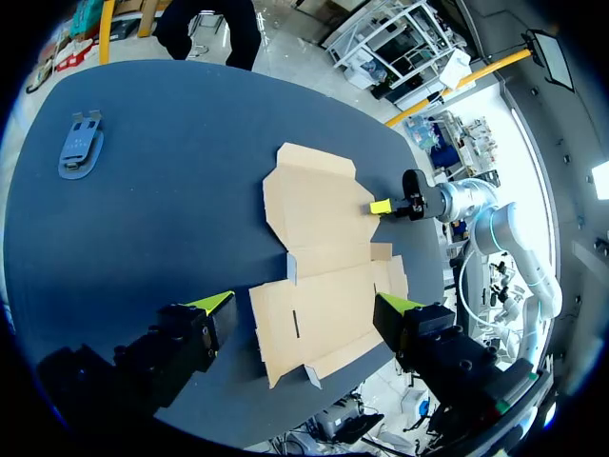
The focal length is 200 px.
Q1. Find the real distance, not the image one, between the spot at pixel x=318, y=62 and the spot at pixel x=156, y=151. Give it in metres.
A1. 2.792 meters.

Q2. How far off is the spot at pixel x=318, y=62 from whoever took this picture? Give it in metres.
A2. 2.057 meters.

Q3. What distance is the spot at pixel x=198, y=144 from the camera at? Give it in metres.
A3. 0.242 meters.

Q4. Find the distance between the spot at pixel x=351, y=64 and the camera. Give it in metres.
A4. 2.188 meters.

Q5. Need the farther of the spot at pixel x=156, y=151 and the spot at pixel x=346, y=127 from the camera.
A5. The spot at pixel x=346, y=127.

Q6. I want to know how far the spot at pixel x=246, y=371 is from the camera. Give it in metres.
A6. 0.203 meters.

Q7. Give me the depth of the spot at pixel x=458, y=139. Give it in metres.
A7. 3.111 meters.

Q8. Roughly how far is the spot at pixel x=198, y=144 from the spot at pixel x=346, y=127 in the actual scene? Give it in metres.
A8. 0.366 meters.

